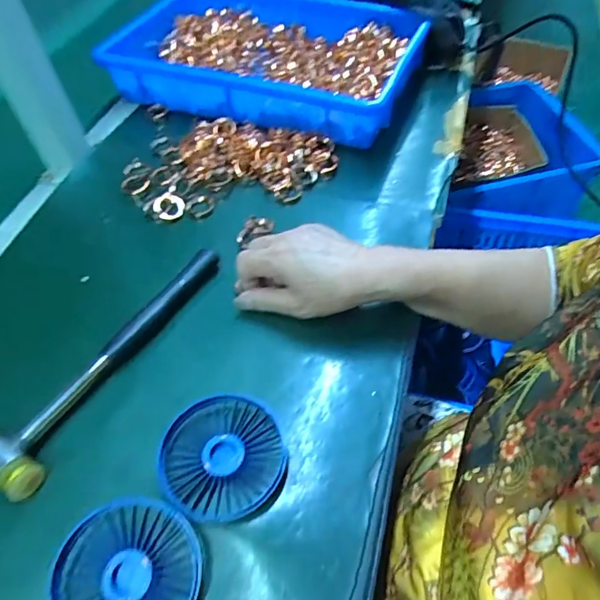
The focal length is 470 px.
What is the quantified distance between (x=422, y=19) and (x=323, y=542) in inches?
25.03

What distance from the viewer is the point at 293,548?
0.300m

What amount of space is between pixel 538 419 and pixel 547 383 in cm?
2.2

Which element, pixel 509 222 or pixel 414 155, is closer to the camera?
pixel 414 155

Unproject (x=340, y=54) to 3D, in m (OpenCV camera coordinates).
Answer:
(0.055, -0.325, 0.642)

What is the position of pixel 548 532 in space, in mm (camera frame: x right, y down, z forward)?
(111, 104, 202)

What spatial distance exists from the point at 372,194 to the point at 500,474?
1.073ft

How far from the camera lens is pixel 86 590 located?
0.285m

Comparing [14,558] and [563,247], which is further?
[563,247]

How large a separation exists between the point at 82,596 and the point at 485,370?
0.715 metres

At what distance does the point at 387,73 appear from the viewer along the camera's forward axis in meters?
0.611

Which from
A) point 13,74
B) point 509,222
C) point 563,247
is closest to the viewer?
point 563,247

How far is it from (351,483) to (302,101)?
1.259 ft

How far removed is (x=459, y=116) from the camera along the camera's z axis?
1.890 feet

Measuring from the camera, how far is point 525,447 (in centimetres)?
24.4

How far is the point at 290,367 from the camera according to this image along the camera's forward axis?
38.5 centimetres

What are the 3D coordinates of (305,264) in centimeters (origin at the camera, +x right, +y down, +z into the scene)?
(0.4, -2.6, 36.3)

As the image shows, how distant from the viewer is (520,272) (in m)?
0.385

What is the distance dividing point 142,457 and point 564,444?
27.8 cm

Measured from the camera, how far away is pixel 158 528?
0.298 meters

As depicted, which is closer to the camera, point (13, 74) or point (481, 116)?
point (13, 74)

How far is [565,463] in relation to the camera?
8.65 inches

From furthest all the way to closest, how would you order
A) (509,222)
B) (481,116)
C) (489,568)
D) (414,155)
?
(481,116) → (509,222) → (414,155) → (489,568)
